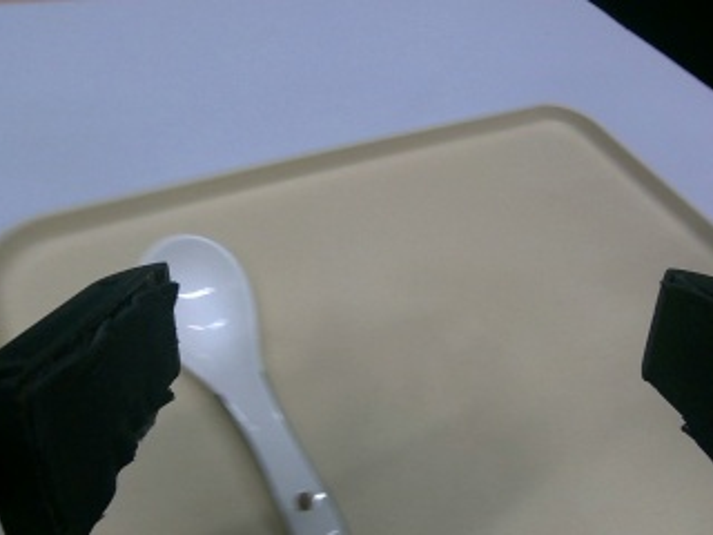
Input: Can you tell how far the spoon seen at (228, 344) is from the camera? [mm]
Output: 202 mm, roughly.
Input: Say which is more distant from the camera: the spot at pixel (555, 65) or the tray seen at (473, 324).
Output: It would be the spot at pixel (555, 65).
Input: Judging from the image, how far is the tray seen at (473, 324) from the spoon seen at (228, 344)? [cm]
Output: Best guess: 11.7 cm.
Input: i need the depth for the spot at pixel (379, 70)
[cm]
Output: About 36.9 cm from the camera.
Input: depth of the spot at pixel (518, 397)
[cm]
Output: It's roughly 21.8 cm from the lens.
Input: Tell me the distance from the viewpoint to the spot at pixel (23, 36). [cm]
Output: Maybe 32.3 cm.
